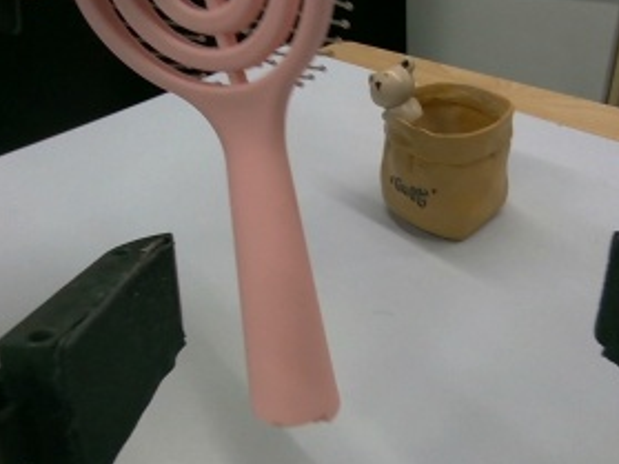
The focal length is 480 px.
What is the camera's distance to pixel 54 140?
21.11 inches

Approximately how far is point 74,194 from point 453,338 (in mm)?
349

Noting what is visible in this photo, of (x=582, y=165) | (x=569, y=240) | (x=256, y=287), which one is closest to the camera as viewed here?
(x=256, y=287)

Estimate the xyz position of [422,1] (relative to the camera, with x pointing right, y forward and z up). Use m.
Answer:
(0.360, 1.492, 0.734)

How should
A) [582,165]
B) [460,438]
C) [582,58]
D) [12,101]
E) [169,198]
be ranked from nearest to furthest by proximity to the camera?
[460,438], [582,165], [169,198], [12,101], [582,58]

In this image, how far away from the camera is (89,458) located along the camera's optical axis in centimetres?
6.9

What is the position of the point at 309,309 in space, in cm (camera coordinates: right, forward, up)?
(0.0, 15.2, -2.4)

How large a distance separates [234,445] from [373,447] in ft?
0.211

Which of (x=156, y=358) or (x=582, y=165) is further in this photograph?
(x=582, y=165)

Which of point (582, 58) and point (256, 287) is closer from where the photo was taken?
point (256, 287)

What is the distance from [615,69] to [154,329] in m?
1.542

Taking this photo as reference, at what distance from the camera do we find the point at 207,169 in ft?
1.414

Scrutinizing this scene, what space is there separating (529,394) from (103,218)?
1.086ft

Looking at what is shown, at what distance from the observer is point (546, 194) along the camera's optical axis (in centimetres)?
32.6

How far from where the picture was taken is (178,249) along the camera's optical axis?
1.146 feet

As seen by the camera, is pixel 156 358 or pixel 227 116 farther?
pixel 227 116

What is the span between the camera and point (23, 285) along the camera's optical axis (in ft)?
1.137

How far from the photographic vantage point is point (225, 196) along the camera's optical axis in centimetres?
39.4

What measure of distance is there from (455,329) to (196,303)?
156 millimetres

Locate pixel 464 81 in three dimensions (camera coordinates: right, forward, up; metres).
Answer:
(0.177, 0.532, 0.171)

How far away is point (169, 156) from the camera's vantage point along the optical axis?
463 mm

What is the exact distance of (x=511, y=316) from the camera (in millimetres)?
251

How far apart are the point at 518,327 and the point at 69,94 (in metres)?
0.897
